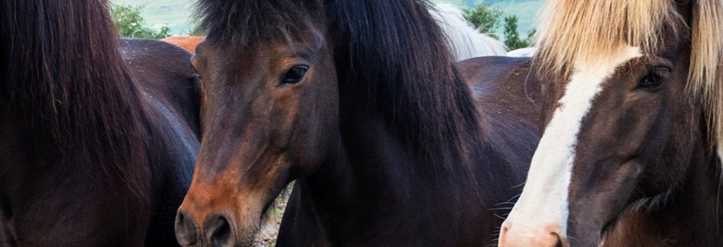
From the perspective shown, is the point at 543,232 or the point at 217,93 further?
the point at 217,93

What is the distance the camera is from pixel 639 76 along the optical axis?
247cm

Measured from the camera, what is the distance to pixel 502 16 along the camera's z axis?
2427 inches

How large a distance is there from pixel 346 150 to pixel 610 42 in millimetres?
807

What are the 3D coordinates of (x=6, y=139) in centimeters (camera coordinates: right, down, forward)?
(-94, 4, 304)

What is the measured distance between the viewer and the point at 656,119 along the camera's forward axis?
2492 millimetres

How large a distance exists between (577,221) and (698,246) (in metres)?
0.59

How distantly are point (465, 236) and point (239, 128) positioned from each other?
89 cm

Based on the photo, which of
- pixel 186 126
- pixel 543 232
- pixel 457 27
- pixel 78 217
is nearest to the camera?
pixel 543 232

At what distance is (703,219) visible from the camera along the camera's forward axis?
9.11 feet

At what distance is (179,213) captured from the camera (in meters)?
2.53

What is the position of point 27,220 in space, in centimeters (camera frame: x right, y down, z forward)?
(-90, 26, 310)

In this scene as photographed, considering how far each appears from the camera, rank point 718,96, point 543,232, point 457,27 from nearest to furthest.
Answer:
point 543,232 < point 718,96 < point 457,27

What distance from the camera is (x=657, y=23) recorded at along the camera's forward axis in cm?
247

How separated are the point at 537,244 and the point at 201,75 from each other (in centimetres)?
92

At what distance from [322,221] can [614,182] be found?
883mm

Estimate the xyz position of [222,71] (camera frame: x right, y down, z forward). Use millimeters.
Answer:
(-315, -118, 2663)

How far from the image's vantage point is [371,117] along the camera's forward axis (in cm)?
305

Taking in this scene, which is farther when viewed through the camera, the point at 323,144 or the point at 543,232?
the point at 323,144

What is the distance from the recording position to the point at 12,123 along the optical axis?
304 cm

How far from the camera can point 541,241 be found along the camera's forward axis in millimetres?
2241

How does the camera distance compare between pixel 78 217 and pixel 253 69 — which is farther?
pixel 78 217

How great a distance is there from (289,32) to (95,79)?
0.77 m
